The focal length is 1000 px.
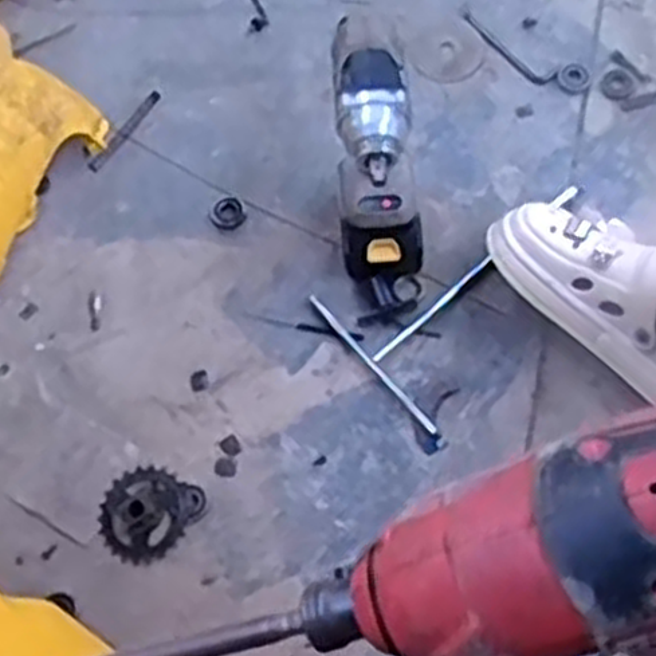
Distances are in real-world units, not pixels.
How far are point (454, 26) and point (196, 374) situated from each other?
0.526m

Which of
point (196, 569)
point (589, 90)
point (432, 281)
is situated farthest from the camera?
point (589, 90)

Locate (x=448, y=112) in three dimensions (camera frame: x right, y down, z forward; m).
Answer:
(0.141, -0.250, 1.143)

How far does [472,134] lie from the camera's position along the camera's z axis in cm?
112.5

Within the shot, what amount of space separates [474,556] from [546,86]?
39.53 inches

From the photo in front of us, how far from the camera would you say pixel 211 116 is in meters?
1.143

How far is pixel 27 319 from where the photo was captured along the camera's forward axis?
106.9cm

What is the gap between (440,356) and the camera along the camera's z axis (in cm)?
101.5

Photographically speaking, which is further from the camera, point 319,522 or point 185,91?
point 185,91

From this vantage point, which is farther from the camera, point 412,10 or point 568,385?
point 412,10

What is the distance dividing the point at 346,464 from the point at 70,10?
25.99 inches

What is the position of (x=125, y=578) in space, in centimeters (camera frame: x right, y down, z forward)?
(-18.7, 23.4, 95.2)

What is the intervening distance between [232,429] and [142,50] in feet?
1.619

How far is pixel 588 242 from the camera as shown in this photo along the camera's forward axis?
94.0 centimetres

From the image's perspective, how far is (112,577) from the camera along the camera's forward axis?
956 millimetres

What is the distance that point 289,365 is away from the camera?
1.021 metres

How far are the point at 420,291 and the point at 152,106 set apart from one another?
38.8cm

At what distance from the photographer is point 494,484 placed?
0.811 feet

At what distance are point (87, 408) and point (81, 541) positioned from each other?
0.432 feet

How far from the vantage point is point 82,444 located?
3.332ft

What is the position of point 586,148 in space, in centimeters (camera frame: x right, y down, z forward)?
(29.8, -20.7, 112.0)

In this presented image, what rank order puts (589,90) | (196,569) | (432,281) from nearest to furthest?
(196,569) → (432,281) → (589,90)

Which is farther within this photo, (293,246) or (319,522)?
(293,246)
